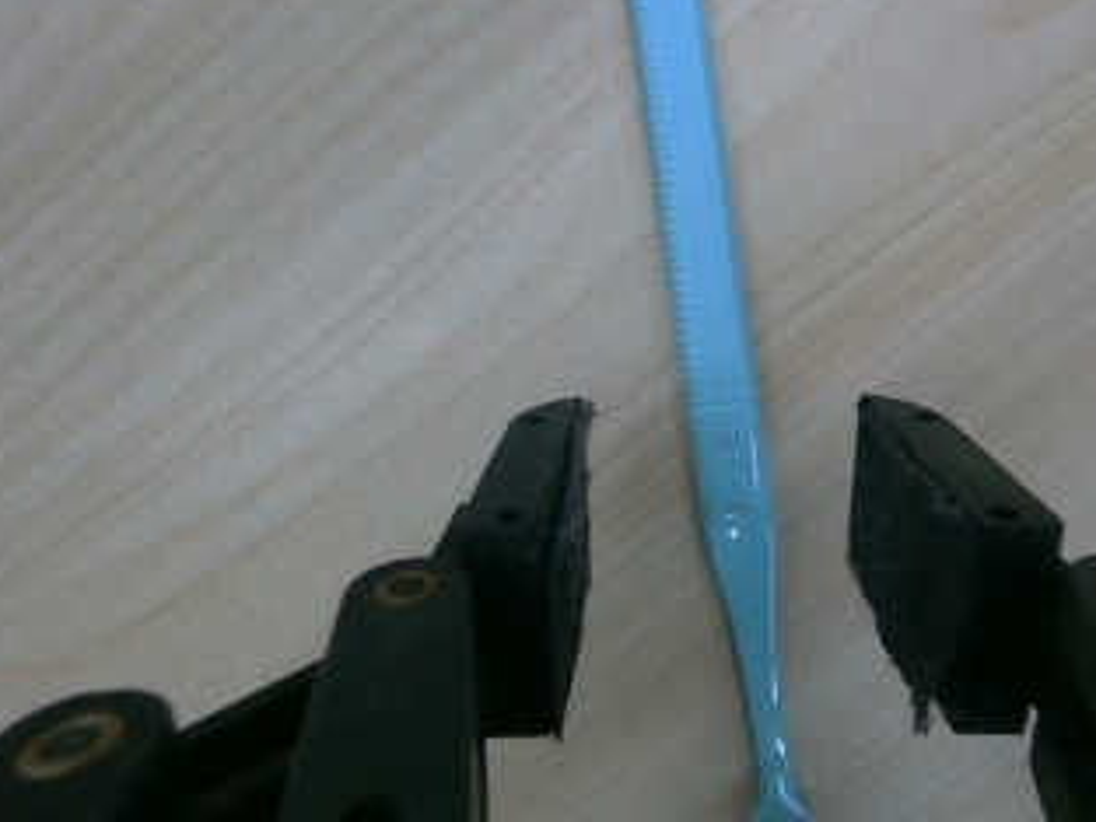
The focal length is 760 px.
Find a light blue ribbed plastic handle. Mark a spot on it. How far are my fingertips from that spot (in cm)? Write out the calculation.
Where the fingertips would meet: at (726, 452), depth ≈ 11.4 cm
Light blue ribbed plastic handle: at (740, 484), depth ≈ 13.3 cm
Forward = object depth − fingertip depth = 13.3 − 11.4 = 1.9 cm
Right of the fingertips ≈ 0.4 cm
Down from the fingertips ≈ 0.7 cm
Total distance = √(forward² + right² + down²) = √(1.9² + 0.4² + 0.7²) = 2.1 cm
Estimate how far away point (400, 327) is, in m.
0.136
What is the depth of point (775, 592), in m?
0.136
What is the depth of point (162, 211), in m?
0.134
